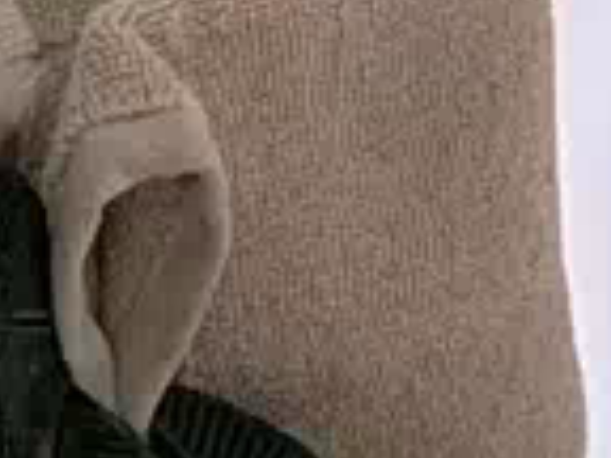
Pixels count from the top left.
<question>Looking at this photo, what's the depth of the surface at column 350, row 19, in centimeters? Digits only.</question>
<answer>21.7</answer>
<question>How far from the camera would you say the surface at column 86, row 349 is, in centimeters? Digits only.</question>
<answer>19.0</answer>
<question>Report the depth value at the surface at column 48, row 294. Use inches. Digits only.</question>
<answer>7.2</answer>
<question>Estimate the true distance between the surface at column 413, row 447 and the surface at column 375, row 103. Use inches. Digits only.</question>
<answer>3.5</answer>
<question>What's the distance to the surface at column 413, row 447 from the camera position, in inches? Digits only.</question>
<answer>9.4</answer>
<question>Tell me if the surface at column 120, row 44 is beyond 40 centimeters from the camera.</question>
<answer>No.</answer>
